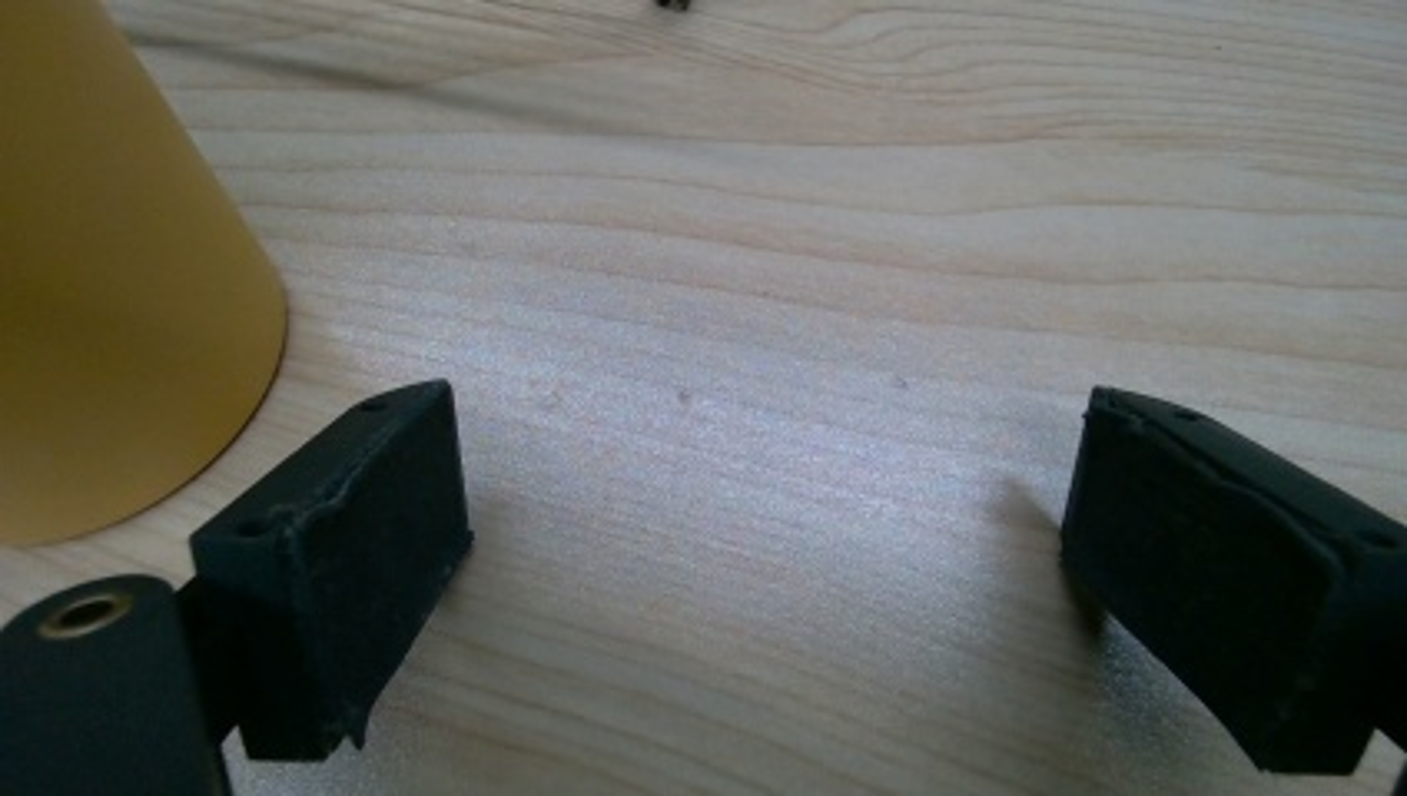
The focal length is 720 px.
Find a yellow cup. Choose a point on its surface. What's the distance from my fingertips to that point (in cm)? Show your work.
Where the fingertips would meet: pixel (759, 439), depth ≈ 11.2 cm
Yellow cup: pixel (144, 316), depth ≈ 8.5 cm
Forward = object depth − fingertip depth = 8.5 − 11.2 = -2.7 cm
Right of the fingertips ≈ -7.5 cm
Down from the fingertips ≈ -1.6 cm
Straight-line distance = √(forward² + right² + down²) = √((-2.7)² + (-7.5)² + (-1.6)²) = 8.1 cm
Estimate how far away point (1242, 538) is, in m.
0.06
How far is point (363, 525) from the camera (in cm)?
6.8
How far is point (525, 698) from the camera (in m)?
0.09
